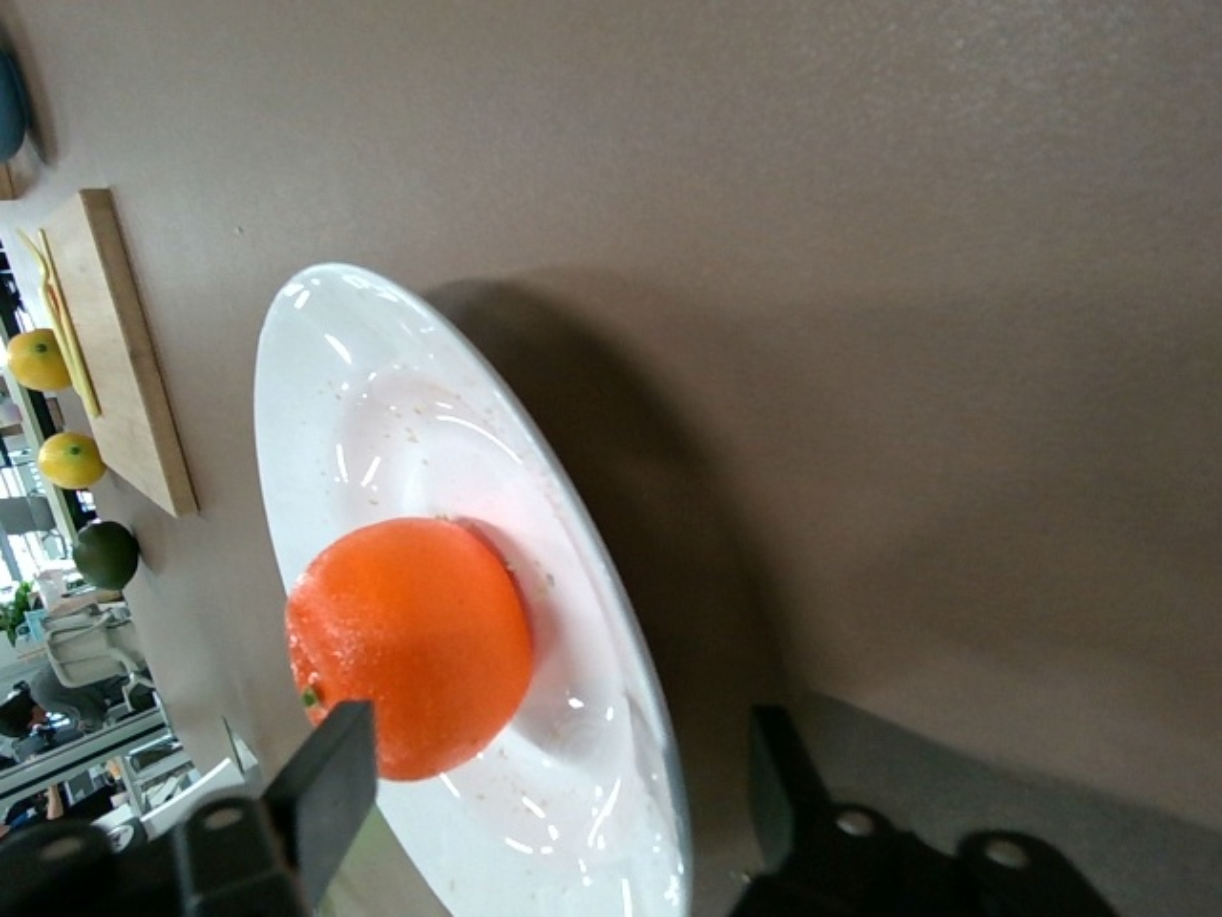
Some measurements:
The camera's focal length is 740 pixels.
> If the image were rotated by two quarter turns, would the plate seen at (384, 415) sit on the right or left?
right
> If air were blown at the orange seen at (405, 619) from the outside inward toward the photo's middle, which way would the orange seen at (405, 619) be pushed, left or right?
right
